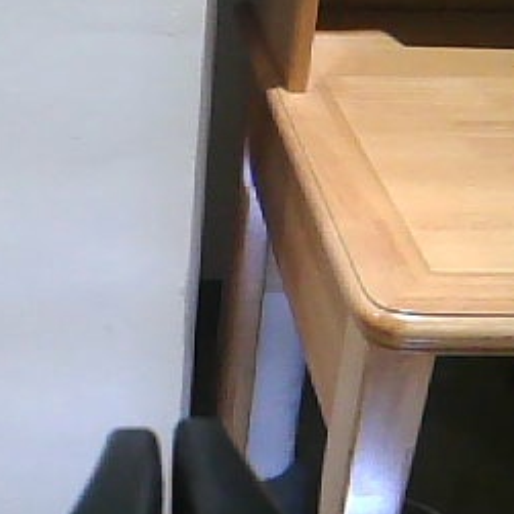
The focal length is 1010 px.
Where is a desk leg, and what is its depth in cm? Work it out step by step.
Position in the image: (381, 386)
Endpoints: (323, 459), (406, 476)
Apparent span = √((406 - 323)² + (476 - 459)²) = 85 px
Physical span ≈ 5.1 cm
Depth = focal length × physical span / apparent span = 1010 × 5.1 / 85 = 60.6 cm
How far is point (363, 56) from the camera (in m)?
0.834
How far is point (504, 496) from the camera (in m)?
1.442
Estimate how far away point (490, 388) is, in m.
1.661
